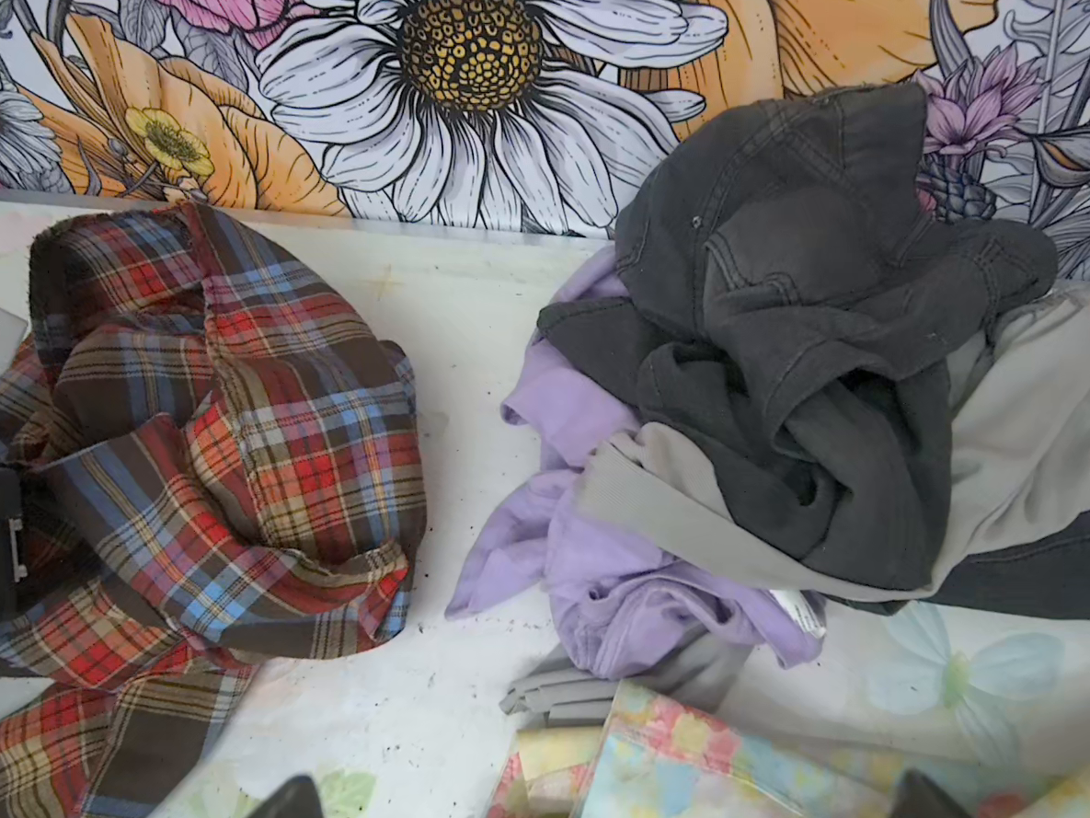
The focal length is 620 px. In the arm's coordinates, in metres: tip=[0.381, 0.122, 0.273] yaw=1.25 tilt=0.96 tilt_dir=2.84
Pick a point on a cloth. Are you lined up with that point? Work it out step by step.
Cloth: pixel (196, 412)
Going straight down, the gripper lands at: (613, 809)
Gap right in the image ≈ -0.207 m
Gap up in the image ≈ 0.165 m
Image right, in the arm's axes = (cos(yaw), sin(yaw)) = (cos(1.25), sin(1.25)) = (0.315, 0.949)
Image up, in the arm's axes = (-sin(yaw), cos(yaw)) = (-0.949, 0.315)
Move = gap right × image right + gap up × image up = -0.207 × (0.315, 0.949) + 0.165 × (-0.949, 0.315) = (-0.222, -0.144) m
New position = tip + move = (0.381, 0.122) + (-0.222, -0.144) = (0.159, -0.022) m
Distance to move = √((-0.222)² + (-0.144)²) = 0.265 m
Lined up (within 0.02 m)? 0.265 ≥ 0.02, so no
